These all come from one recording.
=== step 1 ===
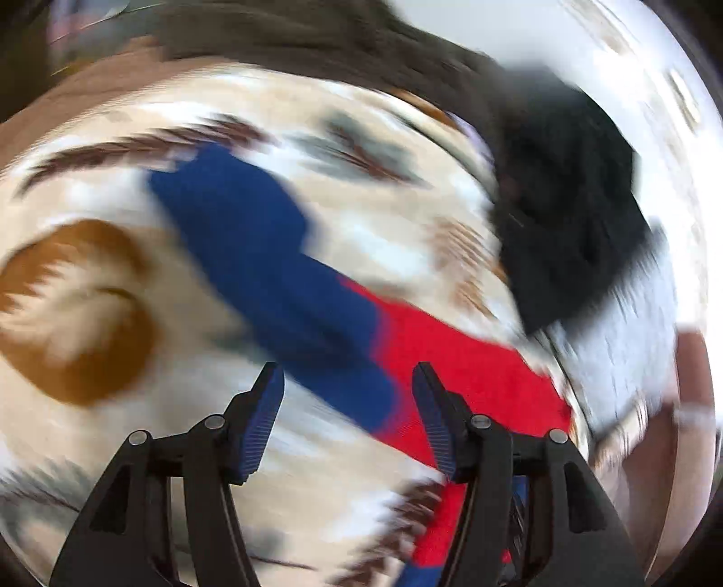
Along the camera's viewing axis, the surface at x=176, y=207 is 148 mm out.
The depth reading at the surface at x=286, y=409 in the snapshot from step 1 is 144 mm.
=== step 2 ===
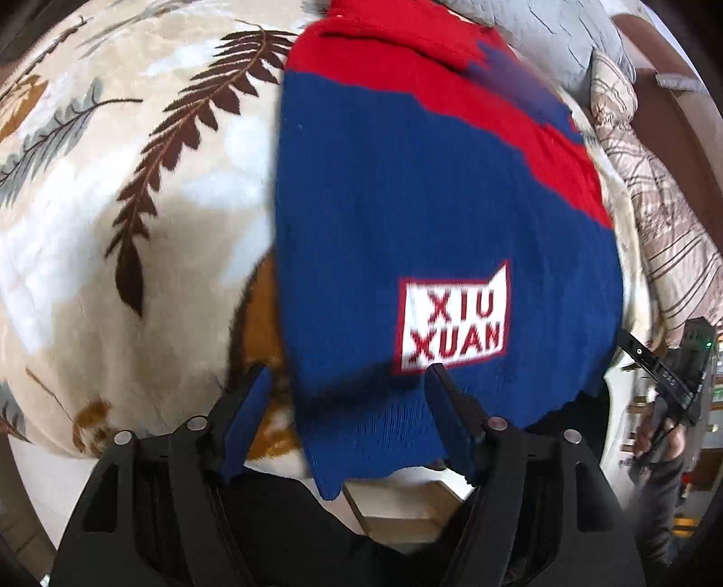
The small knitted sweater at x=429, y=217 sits 131 mm from the camera.
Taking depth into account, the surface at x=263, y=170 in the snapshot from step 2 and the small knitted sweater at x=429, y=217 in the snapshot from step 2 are 84 mm apart.
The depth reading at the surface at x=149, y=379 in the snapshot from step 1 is 115 mm.
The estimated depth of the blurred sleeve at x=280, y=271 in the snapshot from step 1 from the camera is 160 mm.
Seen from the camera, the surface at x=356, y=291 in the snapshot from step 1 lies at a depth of 193 mm.
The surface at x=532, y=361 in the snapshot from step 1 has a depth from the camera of 346 mm.
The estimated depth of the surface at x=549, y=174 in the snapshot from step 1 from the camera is 316 mm.
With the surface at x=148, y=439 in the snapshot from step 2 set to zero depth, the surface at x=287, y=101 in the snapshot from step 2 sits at 56 mm.
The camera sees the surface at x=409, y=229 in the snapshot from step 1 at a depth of 268 mm.
